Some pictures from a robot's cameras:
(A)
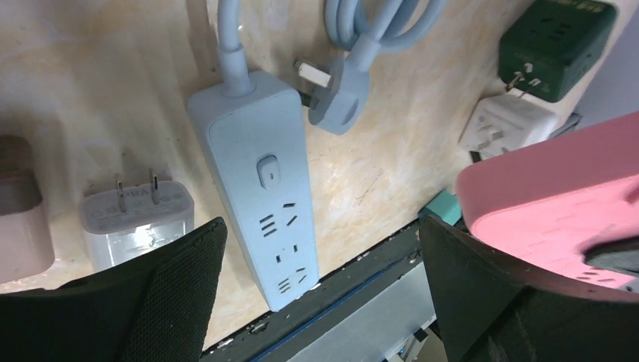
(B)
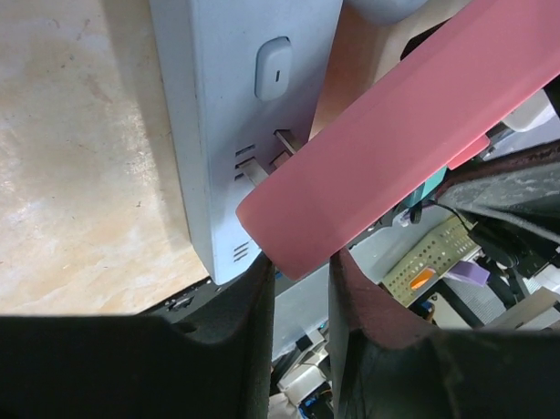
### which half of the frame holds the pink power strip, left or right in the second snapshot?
right

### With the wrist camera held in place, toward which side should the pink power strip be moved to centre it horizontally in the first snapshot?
left

